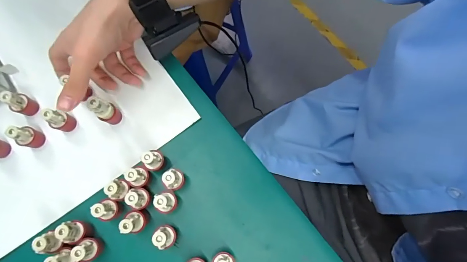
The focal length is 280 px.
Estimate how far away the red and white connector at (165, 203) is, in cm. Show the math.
Edge pixels: (152, 202), (177, 202)
Actual span ≈ 2.8 cm
Apparent span = 177 − 152 = 25 px
Distance = focal length × actual span ÷ apparent span = 280 × 2.8 ÷ 25 = 31.4 cm
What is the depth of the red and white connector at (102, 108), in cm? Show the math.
Edge pixels: (86, 103), (122, 118)
Actual span ≈ 4.6 cm
Apparent span = √((122 − 86)² + (118 − 103)²) = 39 px
Distance = focal length × actual span ÷ apparent span = 280 × 4.6 ÷ 39 = 33.0 cm
